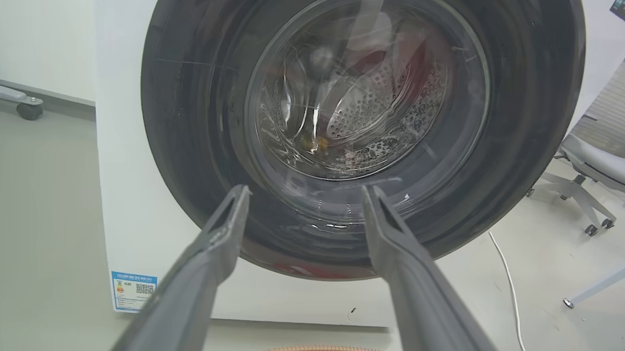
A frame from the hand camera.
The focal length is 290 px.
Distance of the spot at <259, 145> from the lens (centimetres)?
~35.2 cm.
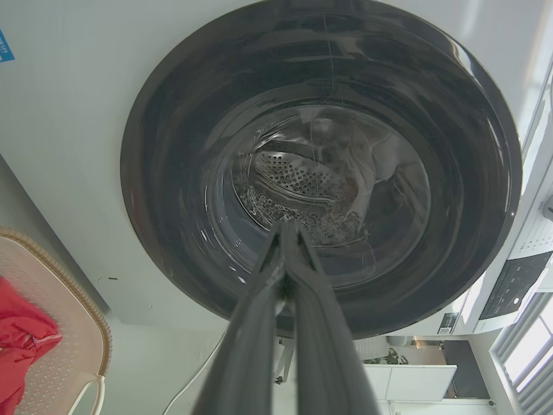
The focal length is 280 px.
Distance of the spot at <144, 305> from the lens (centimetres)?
~56.8 cm.
